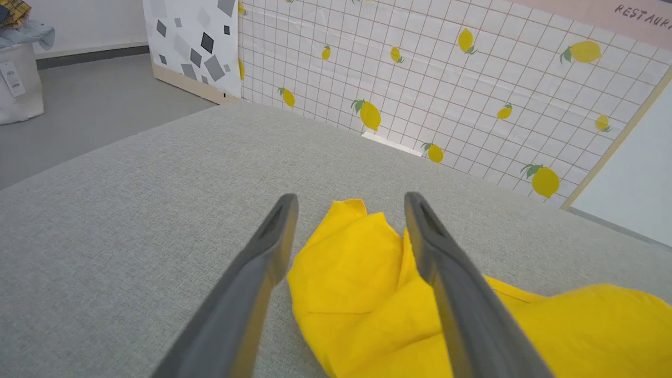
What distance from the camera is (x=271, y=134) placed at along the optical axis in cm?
38.9

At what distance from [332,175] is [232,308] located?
0.27 m

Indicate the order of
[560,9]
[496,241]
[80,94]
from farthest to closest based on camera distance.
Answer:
[80,94] → [560,9] → [496,241]

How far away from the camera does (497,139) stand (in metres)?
0.81

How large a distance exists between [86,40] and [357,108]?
144.1cm

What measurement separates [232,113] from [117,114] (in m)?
0.92

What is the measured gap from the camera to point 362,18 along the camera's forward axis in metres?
0.80

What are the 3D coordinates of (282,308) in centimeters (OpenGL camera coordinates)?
(-3.8, -8.4, -19.3)

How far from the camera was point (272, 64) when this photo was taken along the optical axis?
999mm

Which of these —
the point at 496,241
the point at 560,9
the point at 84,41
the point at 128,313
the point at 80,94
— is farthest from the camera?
the point at 84,41

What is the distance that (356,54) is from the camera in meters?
0.85

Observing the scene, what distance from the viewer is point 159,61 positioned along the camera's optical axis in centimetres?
123.0

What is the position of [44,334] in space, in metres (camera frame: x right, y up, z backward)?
(-0.181, -0.091, -0.161)

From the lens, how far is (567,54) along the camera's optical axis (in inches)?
25.22

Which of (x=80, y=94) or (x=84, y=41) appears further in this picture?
(x=84, y=41)

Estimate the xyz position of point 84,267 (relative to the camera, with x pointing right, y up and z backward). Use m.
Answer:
(-0.183, -0.057, -0.194)

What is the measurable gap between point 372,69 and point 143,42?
1.49 m

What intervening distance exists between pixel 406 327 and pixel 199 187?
229 millimetres

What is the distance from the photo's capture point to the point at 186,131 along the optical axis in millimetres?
363

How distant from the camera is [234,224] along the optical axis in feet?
0.80

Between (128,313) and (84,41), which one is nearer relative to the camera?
(128,313)

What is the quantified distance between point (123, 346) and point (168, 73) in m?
1.42
